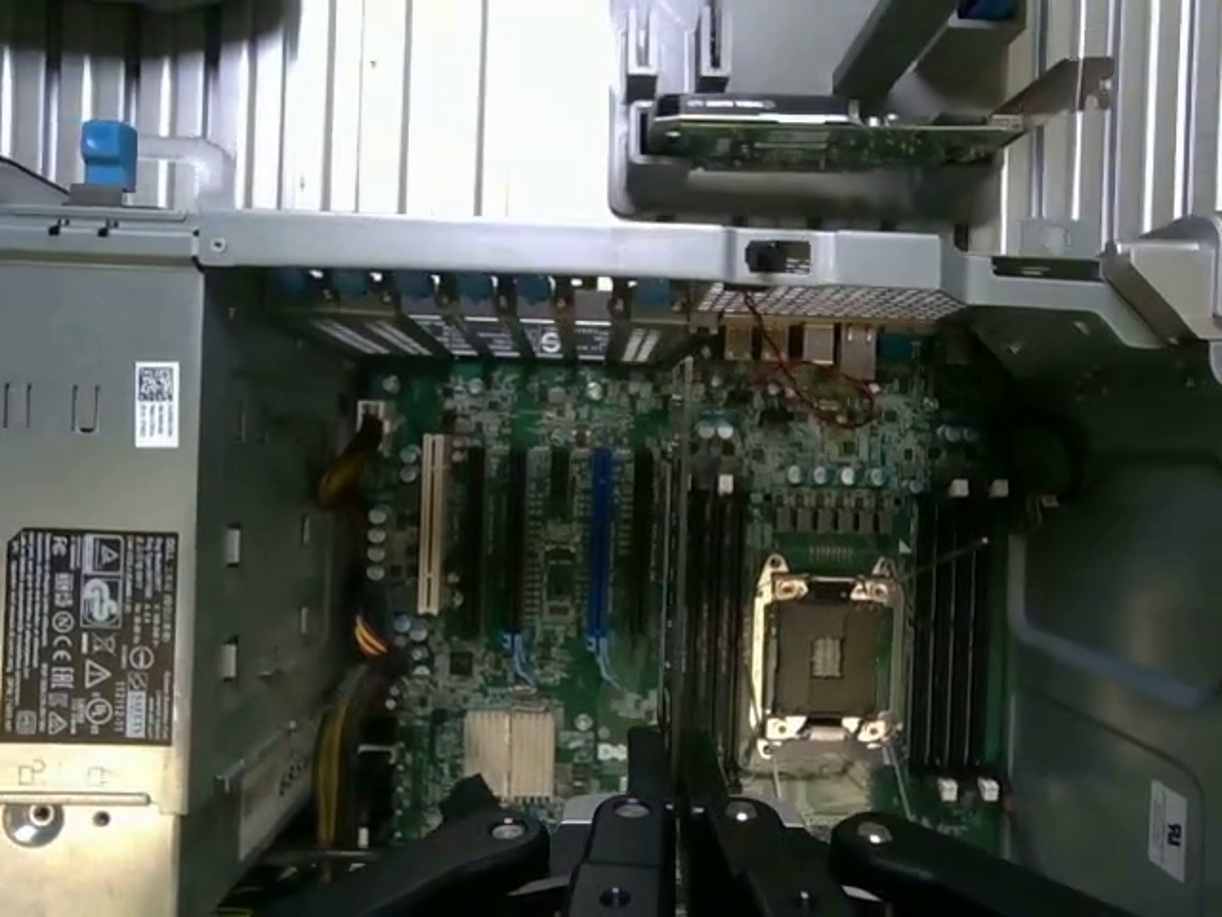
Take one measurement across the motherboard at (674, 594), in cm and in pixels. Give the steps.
Actual size ≈ 29.4 cm
Edge pixels: (373, 598), (961, 591)
Apparent size = √((961 − 373)² + (598 − 591)²) = 588 px
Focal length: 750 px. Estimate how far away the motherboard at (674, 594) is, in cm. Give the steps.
Depth = focal length × actual size / apparent size = 750 × 29.4 / 588 = 37.5 cm
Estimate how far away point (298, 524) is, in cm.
30.8
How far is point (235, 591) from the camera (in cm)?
25.3
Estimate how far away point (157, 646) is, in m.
0.22
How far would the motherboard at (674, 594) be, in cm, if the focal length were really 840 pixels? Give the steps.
Depth = focal length × actual size / apparent size = 840 × 29.4 / 588 = 42.0 cm
